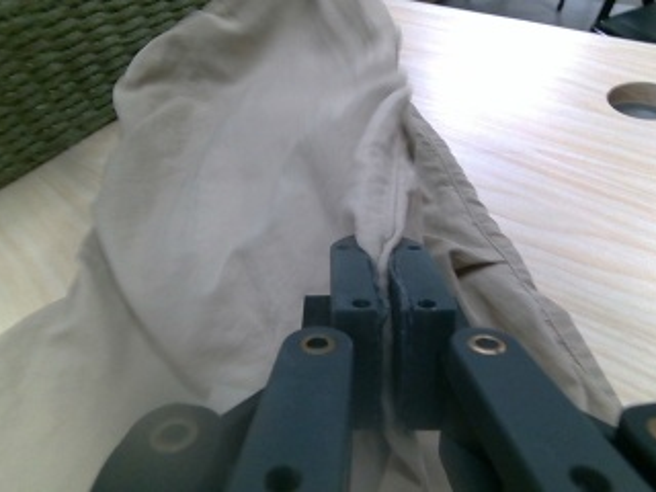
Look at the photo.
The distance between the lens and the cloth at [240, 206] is 23.4 centimeters.
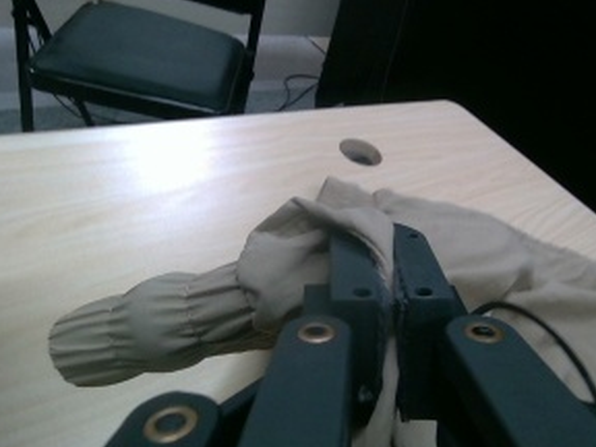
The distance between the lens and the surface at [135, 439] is 5.4 centimeters.
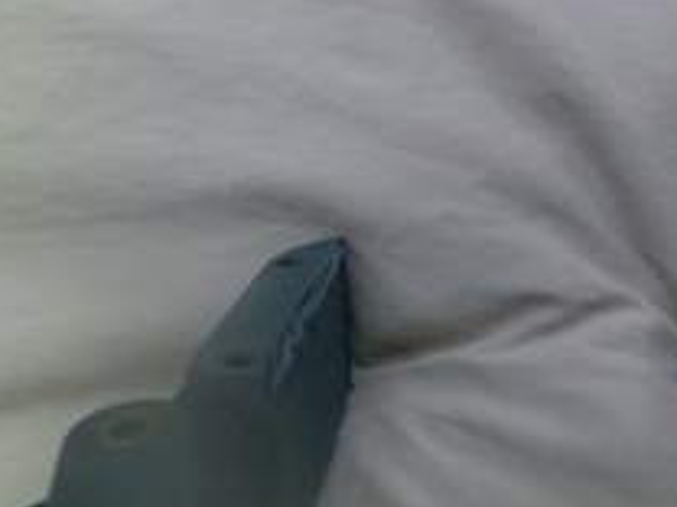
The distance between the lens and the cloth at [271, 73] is 13.6 centimeters.
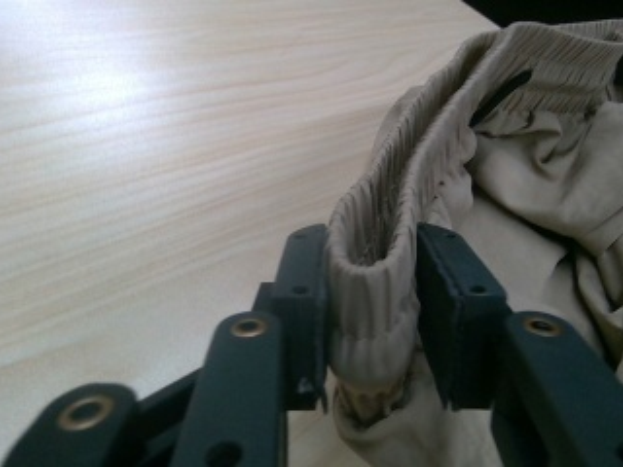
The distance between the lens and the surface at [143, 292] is 16.3 centimeters.
